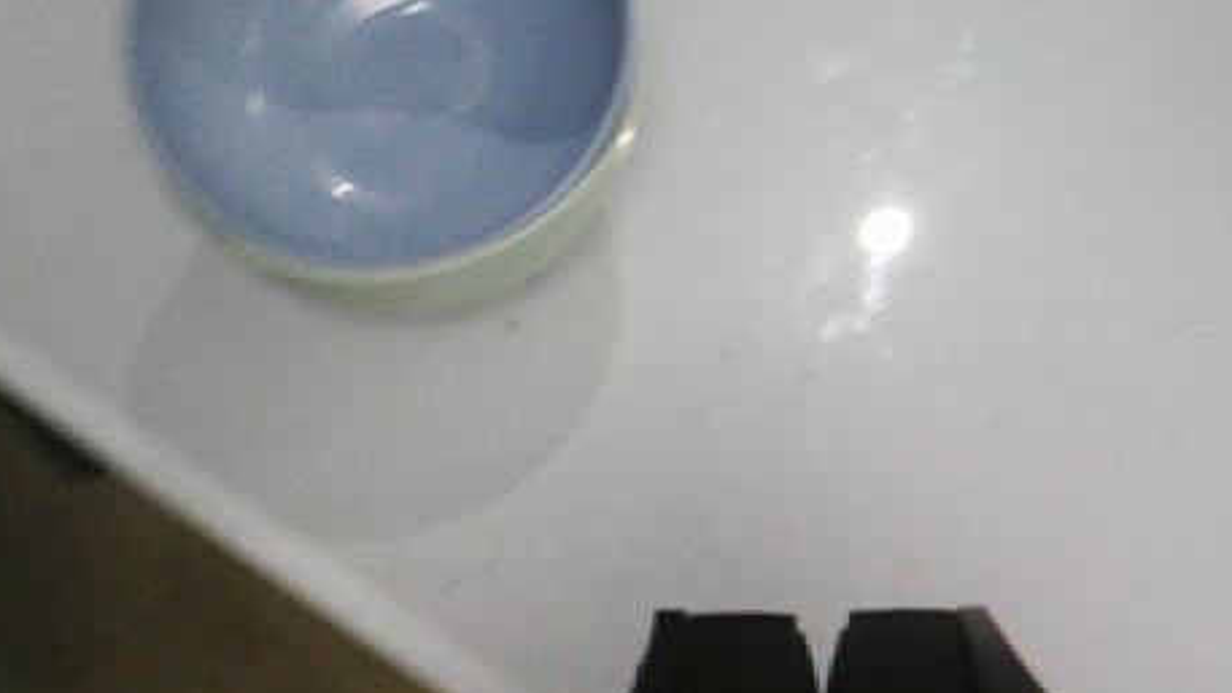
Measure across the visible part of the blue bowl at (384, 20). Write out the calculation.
True size ≈ 13.1 cm
Edges: (128, 45), (629, 45)
Apparent size = 629 − 128 = 501 px
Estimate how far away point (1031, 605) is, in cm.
36.9
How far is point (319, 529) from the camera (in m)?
0.372
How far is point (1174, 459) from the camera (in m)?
0.391
